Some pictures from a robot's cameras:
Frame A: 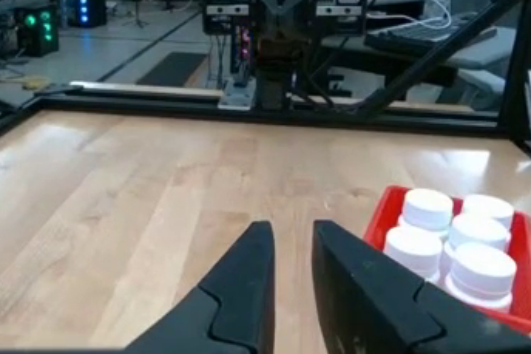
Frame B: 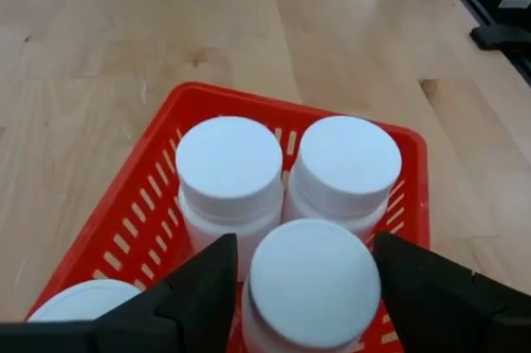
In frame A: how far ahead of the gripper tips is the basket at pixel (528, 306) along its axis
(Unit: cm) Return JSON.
{"estimate_cm": 14.1}

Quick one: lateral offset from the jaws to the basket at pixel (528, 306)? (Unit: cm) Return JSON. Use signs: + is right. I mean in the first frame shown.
{"right_cm": 15.4}

